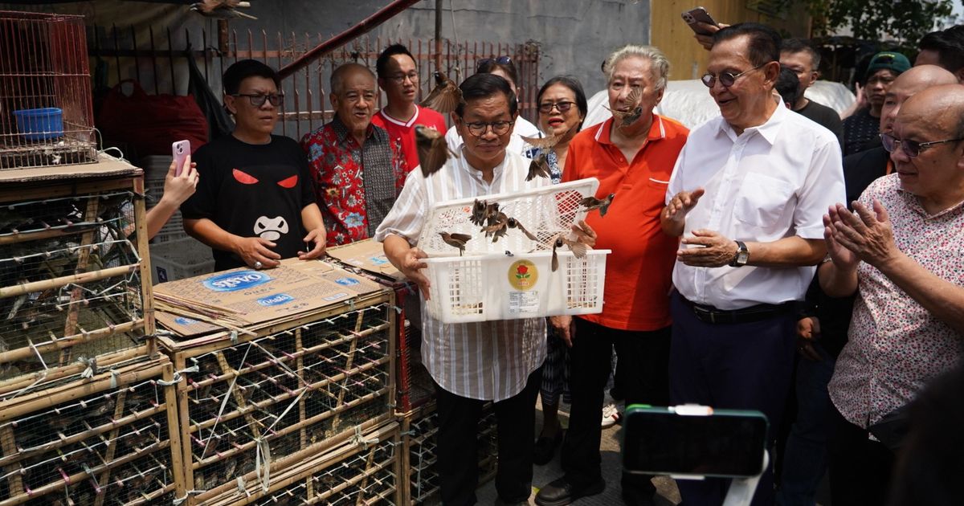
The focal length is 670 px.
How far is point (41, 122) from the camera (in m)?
2.352
